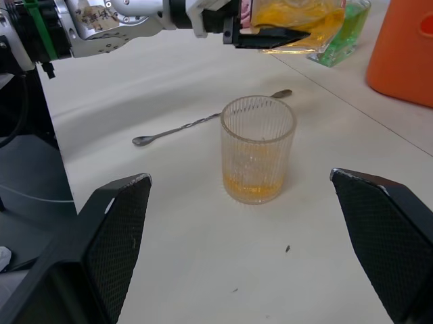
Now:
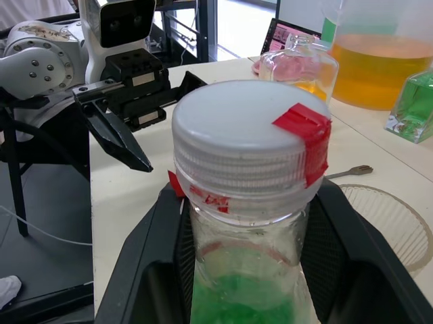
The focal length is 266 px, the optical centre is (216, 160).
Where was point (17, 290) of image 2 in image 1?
[9, 258]
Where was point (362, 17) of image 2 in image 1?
out of view
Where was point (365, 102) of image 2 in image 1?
hidden
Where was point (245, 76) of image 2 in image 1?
hidden
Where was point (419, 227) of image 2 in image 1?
[291, 115]
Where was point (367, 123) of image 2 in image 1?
[293, 55]
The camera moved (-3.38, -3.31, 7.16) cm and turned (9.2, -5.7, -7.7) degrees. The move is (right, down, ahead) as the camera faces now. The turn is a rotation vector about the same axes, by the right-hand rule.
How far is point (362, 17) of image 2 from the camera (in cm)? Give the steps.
Same point in image 1: out of view, so can't triangulate
Depth ~ 42.8 cm
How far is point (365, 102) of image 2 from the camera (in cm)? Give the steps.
Same point in image 1: hidden, so can't triangulate
Depth ~ 46.9 cm
